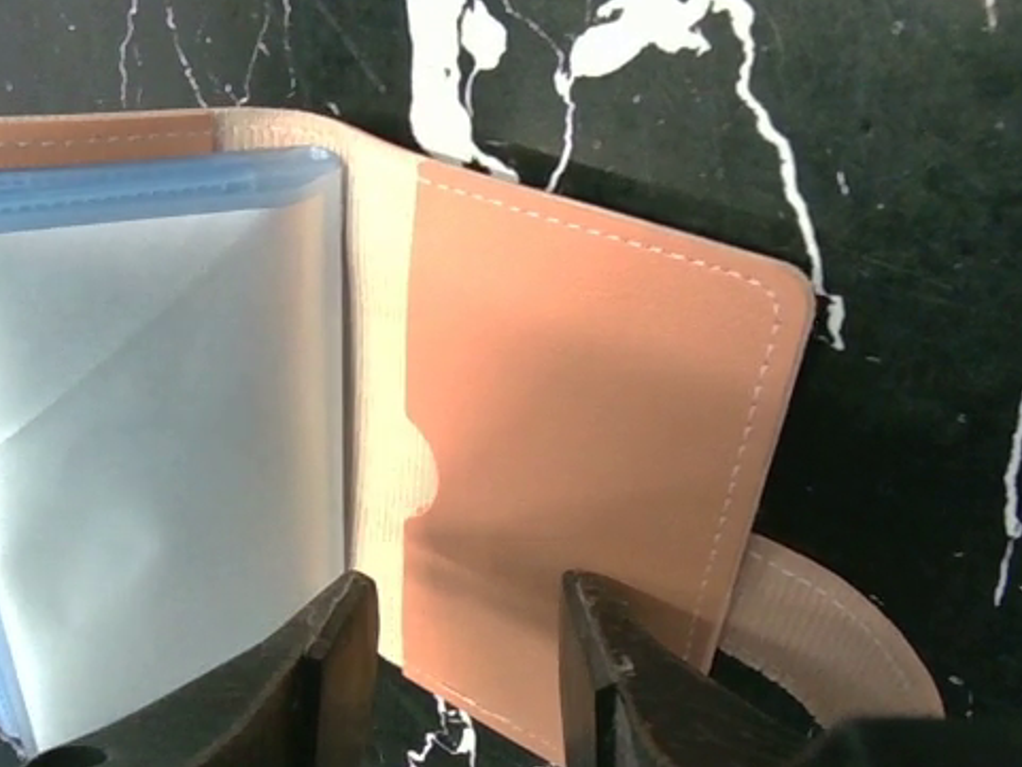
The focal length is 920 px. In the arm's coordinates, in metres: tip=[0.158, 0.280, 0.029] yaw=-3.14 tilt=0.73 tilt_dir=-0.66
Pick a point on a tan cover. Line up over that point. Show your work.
Tan cover: pixel (581, 341)
Where the gripper would land: (497, 566)
Offset right in the picture: about 0.014 m
Offset up in the picture: about 0.042 m
Picture right, in the arm's axes = (cos(yaw), sin(yaw)) = (cos(-3.14), sin(-3.14)) = (-1.000, -0.002)
Picture up, in the arm's axes = (-sin(yaw), cos(yaw)) = (0.002, -1.000)
Move = offset right * picture right + offset up * picture up = 0.014 * (-1.000, -0.002) + 0.042 * (0.002, -1.000) = (-0.014, -0.042) m
New position = tip + move = (0.158, 0.280) + (-0.014, -0.042) = (0.144, 0.238) m
Distance to move = sqrt((-0.014)^2 + (-0.042)^2) = 0.044 m
Lined up to begin with (within 0.02 m)? 0.044 >= 0.02, so no
